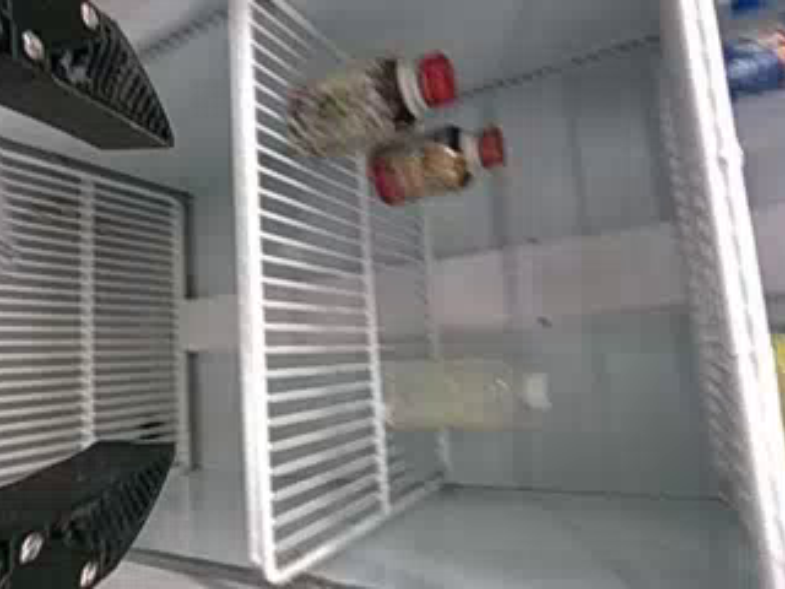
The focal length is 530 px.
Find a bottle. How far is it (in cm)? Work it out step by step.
Pixel: (354, 109)
Opposite edges: (291, 132), (452, 73)
Size in pixels = √((452 - 291)² + (132 - 73)²) = 171 px
Real size ≈ 13.2 cm
Depth = focal length × real size / size in pixels = 530 × 13.2 / 171 = 40.9 cm
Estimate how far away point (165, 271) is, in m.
0.902
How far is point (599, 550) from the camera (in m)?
0.404
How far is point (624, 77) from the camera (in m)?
0.590
